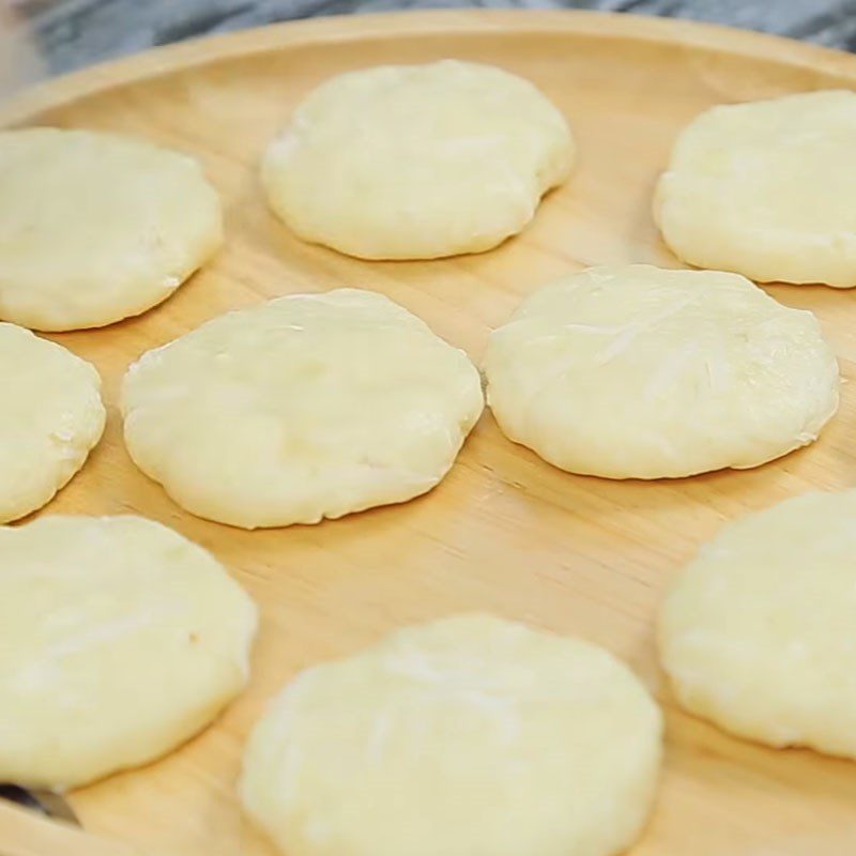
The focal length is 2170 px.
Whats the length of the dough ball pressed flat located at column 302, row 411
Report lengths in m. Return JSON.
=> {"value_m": 0.078}
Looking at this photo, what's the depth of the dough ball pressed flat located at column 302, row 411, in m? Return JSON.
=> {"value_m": 0.473}
